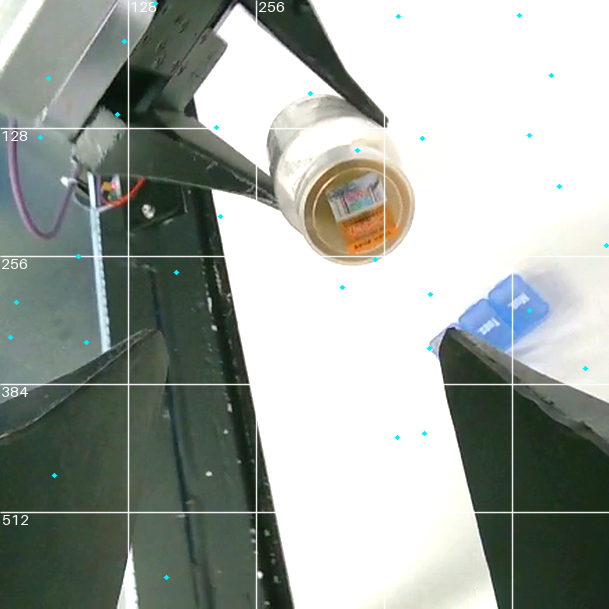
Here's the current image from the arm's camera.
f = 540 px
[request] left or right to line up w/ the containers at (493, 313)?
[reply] Right
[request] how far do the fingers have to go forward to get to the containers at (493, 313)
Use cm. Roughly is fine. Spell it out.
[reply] Fifteen centimetres
